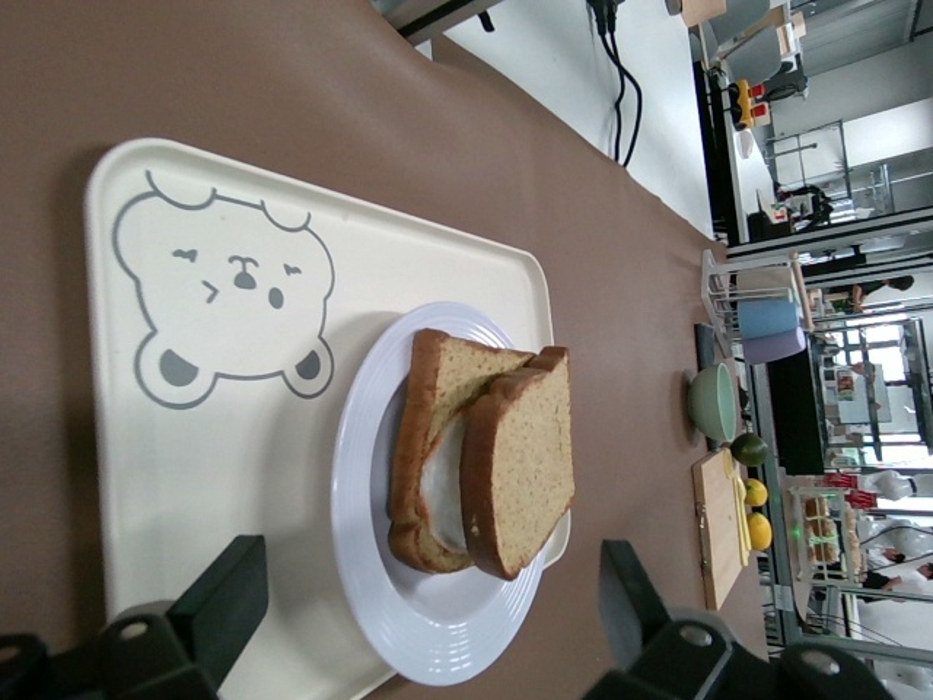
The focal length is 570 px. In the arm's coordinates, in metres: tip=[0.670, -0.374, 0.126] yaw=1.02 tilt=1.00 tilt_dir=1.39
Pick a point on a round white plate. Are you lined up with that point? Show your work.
Round white plate: at (439, 627)
Where the gripper would land, going straight down: (194, 547)
Error right in the image ≈ 0.138 m
Error up in the image ≈ -0.056 m
Image right, in the arm's axes = (cos(yaw), sin(yaw)) = (cos(1.02), sin(1.02)) = (0.523, 0.852)
Image up, in the arm's axes = (-sin(yaw), cos(yaw)) = (-0.852, 0.523)
Move = error right × image right + error up × image up = 0.138 × (0.523, 0.852) + (-0.056) × (-0.852, 0.523) = (0.120, 0.088) m
New position = tip + move = (0.670, -0.374) + (0.120, 0.088) = (0.790, -0.286) m
Length of the move = √(0.120² + 0.088²) = 0.149 m
Lined up (within 0.02 m)? 0.149 ≥ 0.02, so no
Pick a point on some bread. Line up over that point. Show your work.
Bread: at (516, 460)
Where the gripper would land, going straight down: (194, 547)
Error right in the image ≈ 0.140 m
Error up in the image ≈ 0.036 m
Image right, in the arm's axes = (cos(yaw), sin(yaw)) = (cos(1.02), sin(1.02)) = (0.523, 0.852)
Image up, in the arm's axes = (-sin(yaw), cos(yaw)) = (-0.852, 0.523)
Move = error right × image right + error up × image up = 0.140 × (0.523, 0.852) + 0.036 × (-0.852, 0.523) = (0.043, 0.138) m
New position = tip + move = (0.670, -0.374) + (0.043, 0.138) = (0.713, -0.236) m
Length of the move = √(0.043² + 0.138²) = 0.145 m
Already lined up (within 0.02 m)? 0.145 ≥ 0.02, so no
